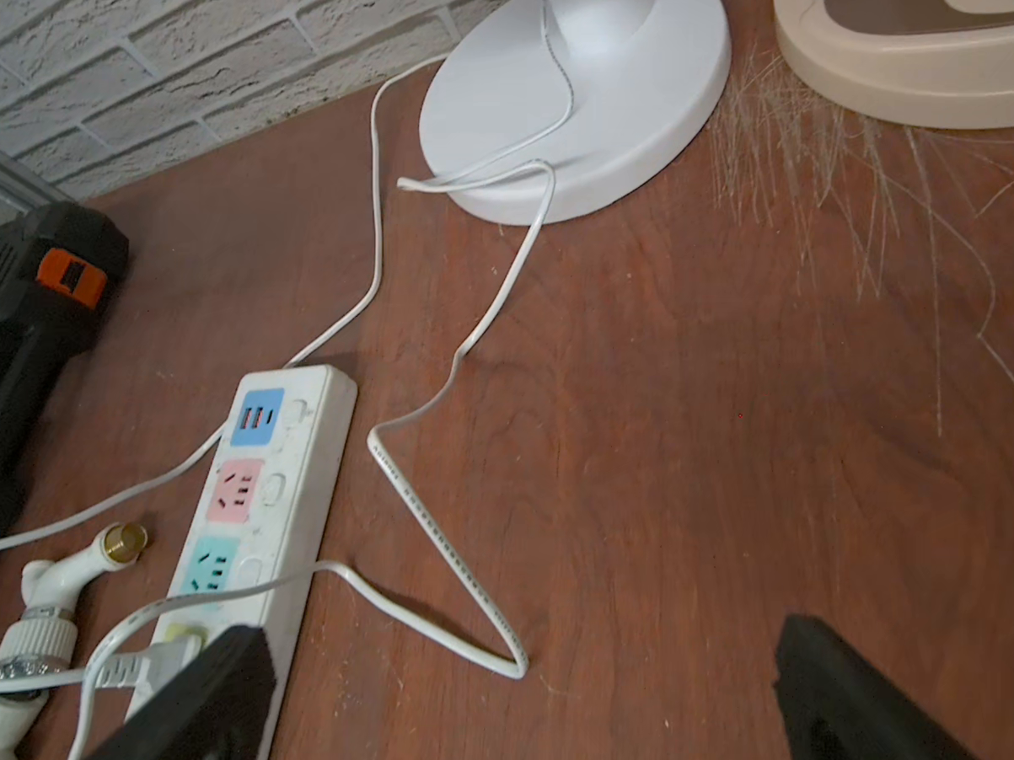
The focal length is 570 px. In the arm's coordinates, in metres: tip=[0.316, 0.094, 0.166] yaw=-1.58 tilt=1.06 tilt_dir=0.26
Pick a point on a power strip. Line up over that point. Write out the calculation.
Power strip: at (276, 466)
Where the gripper would land: (707, 684)
Gap right in the image ≈ -0.224 m
Gap up in the image ≈ 0.099 m
Image right, in the arm's axes = (cos(yaw), sin(yaw)) = (cos(-1.58), sin(-1.58)) = (-0.009, -1.000)
Image up, in the arm's axes = (-sin(yaw), cos(yaw)) = (1.000, -0.009)
Move = gap right × image right + gap up × image up = -0.224 × (-0.009, -1.000) + 0.099 × (1.000, -0.009) = (0.101, 0.223) m
Target = tip + move = (0.316, 0.094) + (0.101, 0.223) = (0.417, 0.317) m
Length of the move = √(0.101² + 0.223²) = 0.245 m
Lined up already (within 0.02 m)? 0.245 ≥ 0.02, so no
